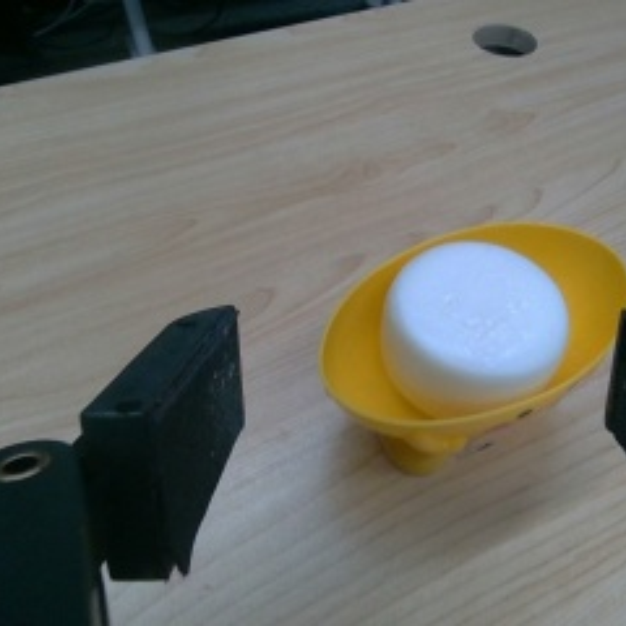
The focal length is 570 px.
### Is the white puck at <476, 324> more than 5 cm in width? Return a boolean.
true

